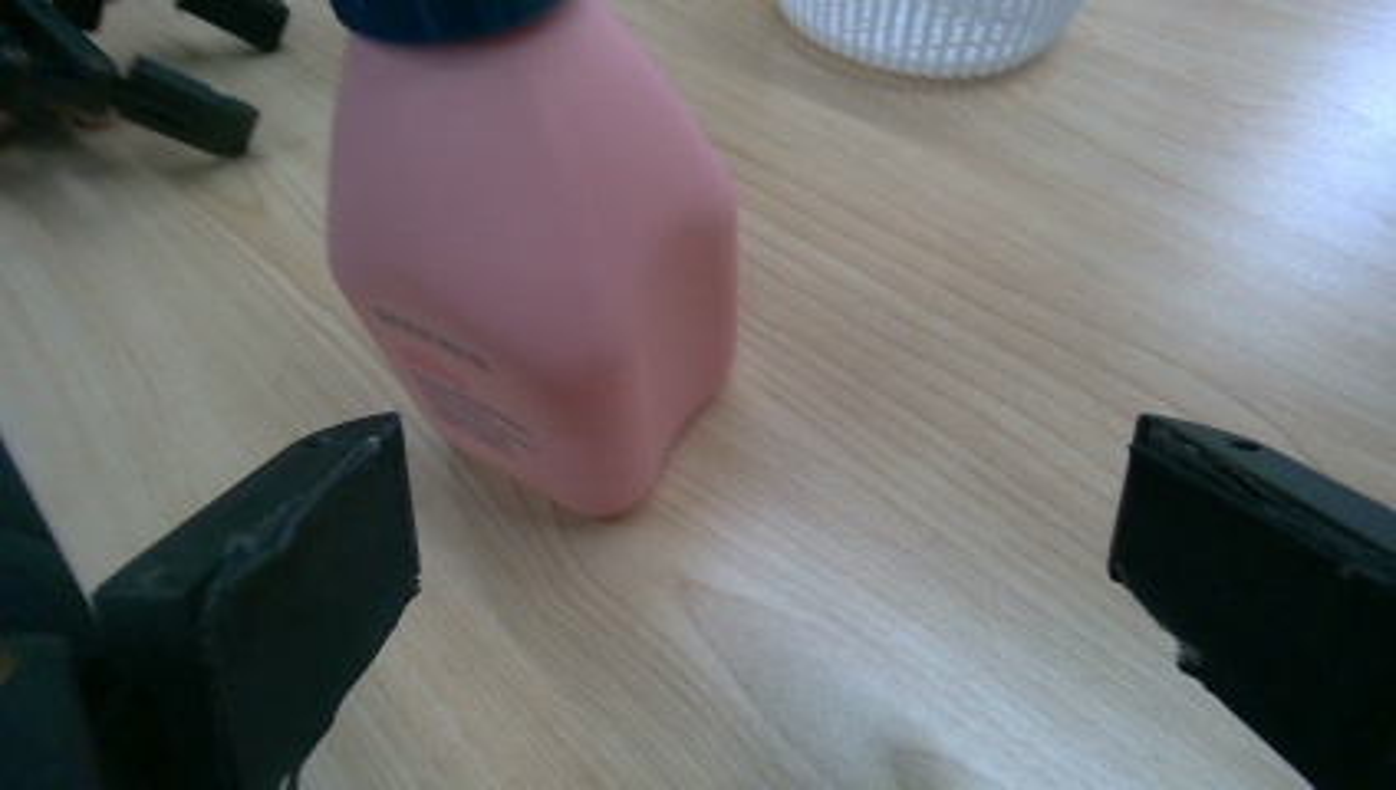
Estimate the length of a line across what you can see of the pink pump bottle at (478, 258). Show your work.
True span ≈ 7.9 cm
Edge pixels: (330, 258), (735, 258)
Span in the image = 735 - 330 = 405 px
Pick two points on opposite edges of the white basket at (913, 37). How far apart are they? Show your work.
True span ≈ 9.3 cm
Edge pixels: (811, 37), (1058, 37)
Span in the image = 1058 - 811 = 247 px
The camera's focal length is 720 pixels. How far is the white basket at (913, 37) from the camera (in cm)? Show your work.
Depth = focal length × true span / span in the image = 720 × 9.3 / 247 = 27.1 cm
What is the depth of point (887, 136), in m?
0.262
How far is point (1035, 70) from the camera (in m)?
0.282
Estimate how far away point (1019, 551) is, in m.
0.166
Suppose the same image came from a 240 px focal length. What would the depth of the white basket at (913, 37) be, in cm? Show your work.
Depth = focal length × true span / span in the image = 240 × 9.3 / 247 = 9.0 cm
